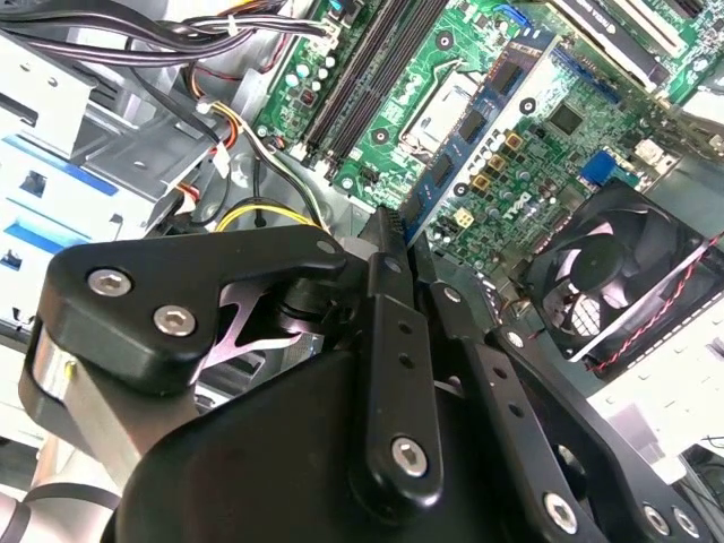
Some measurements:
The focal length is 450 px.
Which is further into the scene, the surface at [385, 289] or the surface at [173, 154]?
=> The surface at [173, 154].
Estimate the true distance between the surface at [319, 423] and the surface at [670, 222].
=> 9.5 inches.
Looking at this photo, what's the depth of the surface at [670, 222]?
=> 9.3 inches.
Tell me how far into the scene the surface at [204, 134] sits, measured from the camera.
=> 10.3 inches.
The surface at [319, 423] is how far from the camera?
=> 2.8 inches.
The surface at [467, 338] is how far from the camera?
=> 4.0 inches.
Measure the straight-line distance from the surface at [467, 338] to the surface at [477, 396].
=> 0.7 inches.
Give the depth of the surface at [477, 396] relative to the camera.
=> 3.4 inches.
